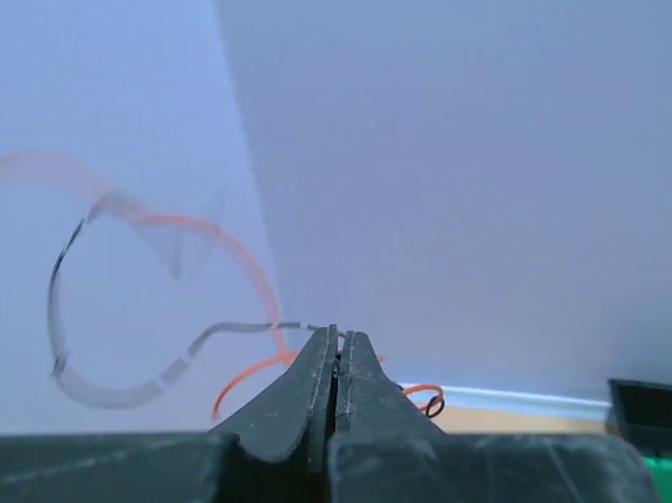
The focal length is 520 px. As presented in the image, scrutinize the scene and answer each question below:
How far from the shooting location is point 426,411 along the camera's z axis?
736 millimetres

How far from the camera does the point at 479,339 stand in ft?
2.299

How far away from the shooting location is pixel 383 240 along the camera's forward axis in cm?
65.0

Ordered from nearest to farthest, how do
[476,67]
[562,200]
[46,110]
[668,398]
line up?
1. [46,110]
2. [476,67]
3. [562,200]
4. [668,398]

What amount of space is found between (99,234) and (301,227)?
0.927 ft

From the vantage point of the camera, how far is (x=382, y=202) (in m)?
0.620

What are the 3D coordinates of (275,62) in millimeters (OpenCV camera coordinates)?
(-63, -199, 559)

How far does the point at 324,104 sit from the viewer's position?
571 mm

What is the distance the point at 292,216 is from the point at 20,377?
0.359m

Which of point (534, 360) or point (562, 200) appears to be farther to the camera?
point (534, 360)

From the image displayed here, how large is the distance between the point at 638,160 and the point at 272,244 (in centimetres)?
44.3

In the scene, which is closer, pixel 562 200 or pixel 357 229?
pixel 562 200

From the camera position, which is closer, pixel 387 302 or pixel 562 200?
pixel 562 200

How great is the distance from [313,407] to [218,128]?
0.515 m

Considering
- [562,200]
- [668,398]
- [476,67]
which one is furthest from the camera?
[668,398]

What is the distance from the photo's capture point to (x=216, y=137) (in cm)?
56.1

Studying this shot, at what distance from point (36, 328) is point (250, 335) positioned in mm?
301

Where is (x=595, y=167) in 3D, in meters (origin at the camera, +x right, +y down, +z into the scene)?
(0.272, -0.088, 0.530)

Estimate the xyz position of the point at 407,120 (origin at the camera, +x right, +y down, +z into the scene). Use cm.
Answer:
(7.6, -14.0, 55.6)

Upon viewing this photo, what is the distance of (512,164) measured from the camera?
1.813 feet

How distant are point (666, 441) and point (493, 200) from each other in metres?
0.394

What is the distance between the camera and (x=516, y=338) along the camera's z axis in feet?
2.240

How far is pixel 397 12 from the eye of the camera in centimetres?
50.0
